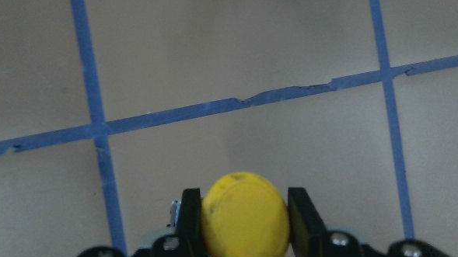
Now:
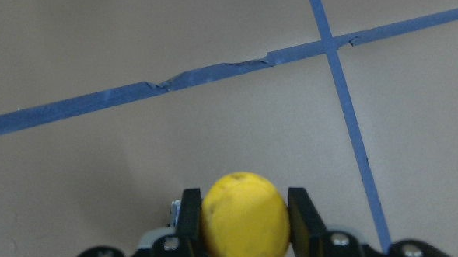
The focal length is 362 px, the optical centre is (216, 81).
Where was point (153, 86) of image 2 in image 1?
[240, 101]
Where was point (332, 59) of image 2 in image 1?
[387, 86]
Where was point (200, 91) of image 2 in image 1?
[274, 107]
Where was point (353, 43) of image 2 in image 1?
[408, 74]
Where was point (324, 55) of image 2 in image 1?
[380, 83]
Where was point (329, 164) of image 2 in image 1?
[371, 172]
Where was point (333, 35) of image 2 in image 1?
[392, 66]
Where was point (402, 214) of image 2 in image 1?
[428, 218]
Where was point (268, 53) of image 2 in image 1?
[332, 79]
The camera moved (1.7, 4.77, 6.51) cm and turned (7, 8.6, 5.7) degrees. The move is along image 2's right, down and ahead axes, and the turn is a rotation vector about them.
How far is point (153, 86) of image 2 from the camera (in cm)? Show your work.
Match in image 1: (240, 101)
Lens distortion: small
With the camera's turn undone = (240, 101) rotated by (-7, -8.6, -5.7) degrees = (190, 146)
Disparity in y = 146 - 86 = 60 px
Pixels from centre = 146 - 81 = 65 px
Depth = (focal length * move down - pixels from centre * move ahead) / disparity = (362 * 4.77 - 65 * 6.51) / 60 = (1726.74 - 423.15) / 60 = 1303.59 / 60 = 21.7 cm
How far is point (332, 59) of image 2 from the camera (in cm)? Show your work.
Match in image 1: (387, 86)
Lens distortion: small
With the camera's turn undone = (387, 86) rotated by (-7, -8.6, -5.7) degrees = (327, 115)
Disparity in y = 115 - 59 = 56 px
Pixels from centre = 115 - 81 = 34 px
Depth = (focal length * move down - pixels from centre * move ahead) / disparity = (362 * 4.77 - 34 * 6.51) / 56 = (1726.74 - 221.34) / 56 = 1505.4 / 56 = 26.9 cm
